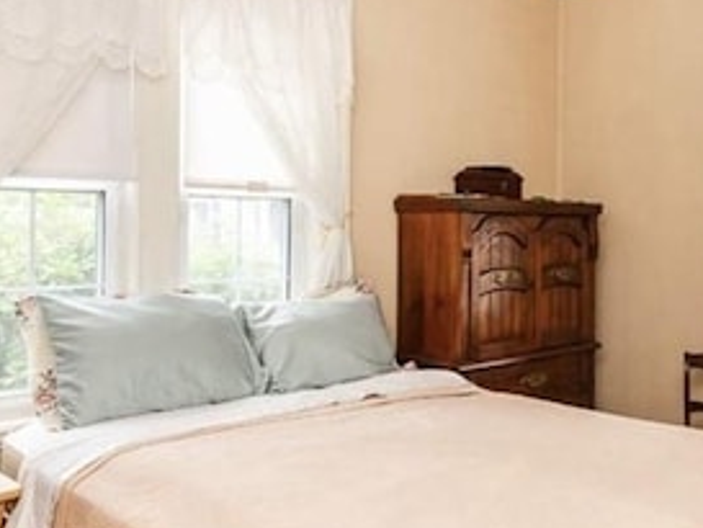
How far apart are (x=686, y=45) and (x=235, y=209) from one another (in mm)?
2224

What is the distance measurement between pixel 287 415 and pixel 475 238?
1258 mm

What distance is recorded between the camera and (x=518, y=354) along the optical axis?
3726mm

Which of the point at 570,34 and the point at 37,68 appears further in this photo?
the point at 570,34

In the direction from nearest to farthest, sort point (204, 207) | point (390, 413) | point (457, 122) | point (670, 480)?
point (670, 480) < point (390, 413) < point (204, 207) < point (457, 122)

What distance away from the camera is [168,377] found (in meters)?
2.81

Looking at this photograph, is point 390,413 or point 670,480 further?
point 390,413

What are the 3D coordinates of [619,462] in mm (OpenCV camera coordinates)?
(703, 524, 2131)

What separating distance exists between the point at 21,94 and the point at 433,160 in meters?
1.75

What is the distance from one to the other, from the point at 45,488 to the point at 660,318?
278 cm

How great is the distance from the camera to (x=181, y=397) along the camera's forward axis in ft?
9.25

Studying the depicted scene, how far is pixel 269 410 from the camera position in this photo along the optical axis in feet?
9.02

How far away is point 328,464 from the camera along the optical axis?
2224 mm

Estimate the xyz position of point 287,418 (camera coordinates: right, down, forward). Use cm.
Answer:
(-18, 47, 270)

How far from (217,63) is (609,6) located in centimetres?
210

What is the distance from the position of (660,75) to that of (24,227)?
9.23 feet

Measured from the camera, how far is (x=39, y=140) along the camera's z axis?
2.96m

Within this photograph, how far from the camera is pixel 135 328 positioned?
2.84m

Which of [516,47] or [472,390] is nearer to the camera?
[472,390]

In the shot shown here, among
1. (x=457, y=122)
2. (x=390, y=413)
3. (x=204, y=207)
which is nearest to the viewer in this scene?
(x=390, y=413)

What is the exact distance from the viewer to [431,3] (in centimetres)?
392

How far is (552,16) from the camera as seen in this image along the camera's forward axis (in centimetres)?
442

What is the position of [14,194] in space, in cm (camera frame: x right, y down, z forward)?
(-106, -23, 302)
